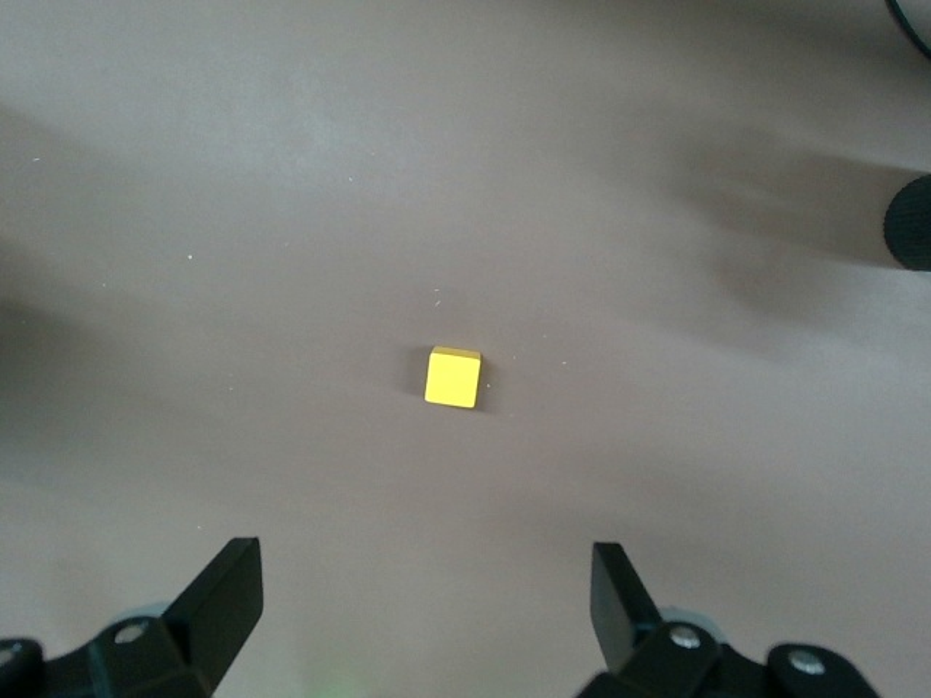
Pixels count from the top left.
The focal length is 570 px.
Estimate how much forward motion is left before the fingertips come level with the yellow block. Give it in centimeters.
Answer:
39.1 centimetres.
